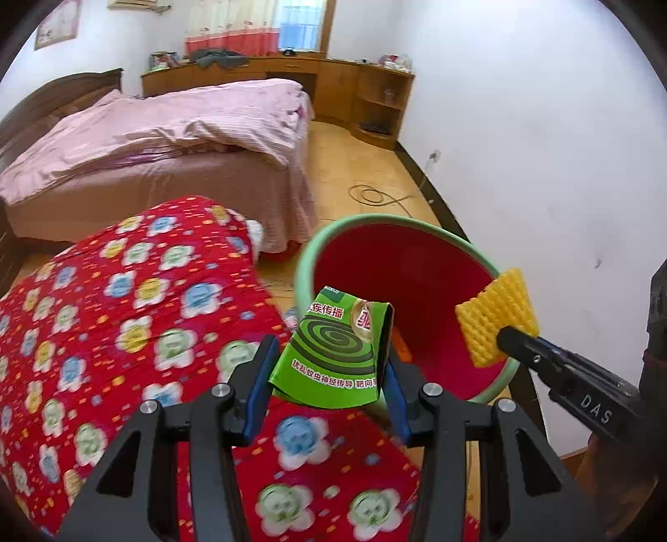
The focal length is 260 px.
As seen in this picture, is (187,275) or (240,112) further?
(240,112)

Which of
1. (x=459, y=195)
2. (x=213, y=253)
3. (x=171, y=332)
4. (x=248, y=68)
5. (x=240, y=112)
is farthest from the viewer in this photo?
(x=248, y=68)

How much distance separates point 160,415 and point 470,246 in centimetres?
34.0

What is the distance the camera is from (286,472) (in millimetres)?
129

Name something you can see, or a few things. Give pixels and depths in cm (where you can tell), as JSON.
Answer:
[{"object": "pink cover", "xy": [167, 134], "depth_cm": 62.6}, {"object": "white wall", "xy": [542, 167]}, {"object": "green mosquito-coil box", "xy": [338, 355], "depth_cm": 10.4}, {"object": "red flowered bedspread", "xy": [125, 334], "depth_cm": 17.1}, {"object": "bin", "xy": [307, 259], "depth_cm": 23.2}]

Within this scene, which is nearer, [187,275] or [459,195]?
[187,275]

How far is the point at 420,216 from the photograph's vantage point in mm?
1445

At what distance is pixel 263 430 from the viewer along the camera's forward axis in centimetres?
14.6

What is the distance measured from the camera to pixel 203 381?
0.161m

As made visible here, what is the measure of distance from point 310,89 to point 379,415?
10.292 feet

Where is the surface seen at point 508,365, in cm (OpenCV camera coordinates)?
(16.6, 8.4, 18.5)

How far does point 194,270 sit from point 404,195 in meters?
1.593

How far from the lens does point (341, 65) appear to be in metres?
2.040

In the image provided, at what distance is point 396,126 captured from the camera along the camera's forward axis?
208.4 cm

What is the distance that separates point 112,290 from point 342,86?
2.891 m

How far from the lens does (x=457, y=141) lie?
1.210 m

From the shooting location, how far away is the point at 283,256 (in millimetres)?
959

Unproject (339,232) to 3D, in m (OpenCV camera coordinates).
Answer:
(0.009, -0.046, 0.272)
